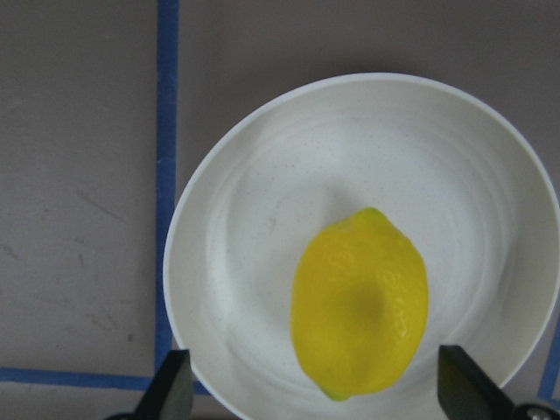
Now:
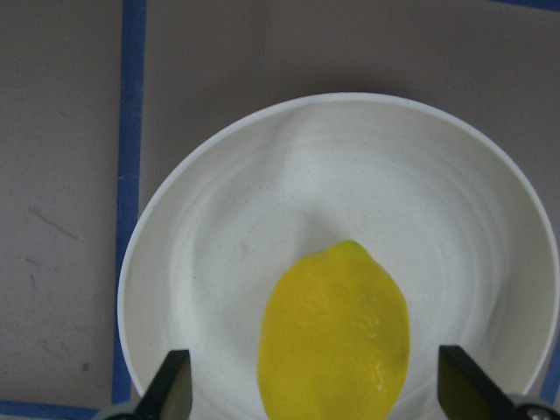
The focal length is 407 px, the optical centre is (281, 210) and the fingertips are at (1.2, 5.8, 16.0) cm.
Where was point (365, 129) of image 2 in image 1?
[379, 106]
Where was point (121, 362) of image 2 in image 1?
[162, 332]
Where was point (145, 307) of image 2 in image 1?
[186, 278]
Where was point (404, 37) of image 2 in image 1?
[412, 19]
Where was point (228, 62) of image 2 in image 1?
[253, 52]
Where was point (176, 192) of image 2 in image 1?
[213, 170]
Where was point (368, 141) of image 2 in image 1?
[383, 118]
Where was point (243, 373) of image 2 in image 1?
[274, 338]
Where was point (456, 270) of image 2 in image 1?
[467, 235]
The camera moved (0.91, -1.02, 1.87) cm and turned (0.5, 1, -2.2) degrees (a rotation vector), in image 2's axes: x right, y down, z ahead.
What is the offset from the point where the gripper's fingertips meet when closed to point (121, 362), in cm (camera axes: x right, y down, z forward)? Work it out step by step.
In image 1: (162, 332)
Lens distortion: small
With the camera's turn undone = (162, 332) rotated by (-0.5, -1, 2.2) degrees = (149, 332)
Shift in y = 332 - 362 = -30 px
Pixels from centre = 332 - 210 = 122 px
Depth = (focal length × move down - pixels from centre × move ahead) / shift = (407 × (-1.02) - 122 × 1.87) / (-30) = (-415.14 - 228.14) / (-30) = -643.28 / (-30) = 21.4 cm
Right of the camera = (x - centre x) × depth / focal length = (121 - 281) × 21.4 / 407 = -8.4 cm
Down from the camera = (y - centre y) × depth / focal length = (362 - 210) × 21.4 / 407 = 8.0 cm
Offset = (right, down, depth) - fingertips = (-8.4, 8.0, 21.4) - (1.2, 5.8, 16.0) = (-9.6, 2.2, 5.4) cm
Is that point where the fingertips would close? no
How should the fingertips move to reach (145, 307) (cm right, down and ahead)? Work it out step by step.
In image 1: (186, 278)
Lens distortion: small
With the camera's turn undone = (186, 278) rotated by (-0.5, -1, 2.2) degrees = (176, 278)
Shift in x = 176 - 145 = 31 px
Pixels from centre = 176 - 281 = -105 px
Depth = (focal length × move right - pixels from centre × move ahead) / shift = (407 × 0.91 - (-105) × 1.87) / 31 = (370.37 - (-196.35)) / 31 = 566.72 / 31 = 18.3 cm
Right of the camera = (x - centre x) × depth / focal length = (145 - 281) × 18.3 / 407 = -6.1 cm
Down from the camera = (y - centre y) × depth / focal length = (307 - 210) × 18.3 / 407 = 4.4 cm
Offset = (right, down, depth) - fingertips = (-6.1, 4.4, 18.3) - (1.2, 5.8, 16.0) = (-7.3, -1.4, 2.3) cm
Is that point where the fingertips would close? no
